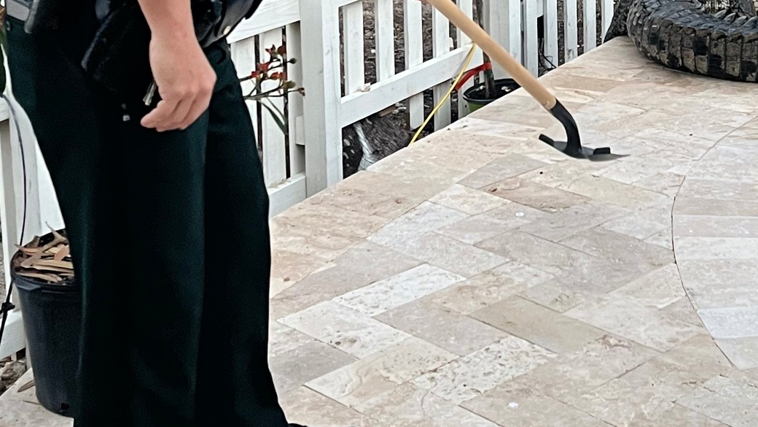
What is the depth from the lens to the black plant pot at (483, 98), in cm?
570.3
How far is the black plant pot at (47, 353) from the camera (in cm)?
305.5
